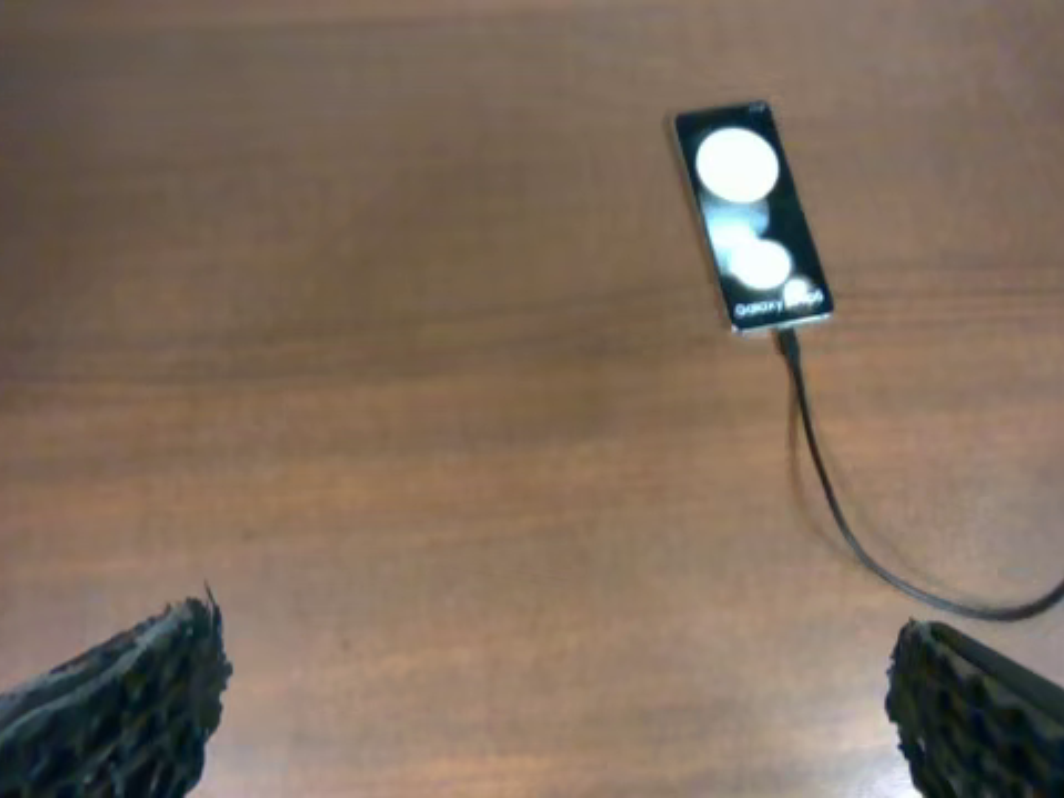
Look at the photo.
For a 2 in opening, is the phone at (776, 295) narrow enough?
no
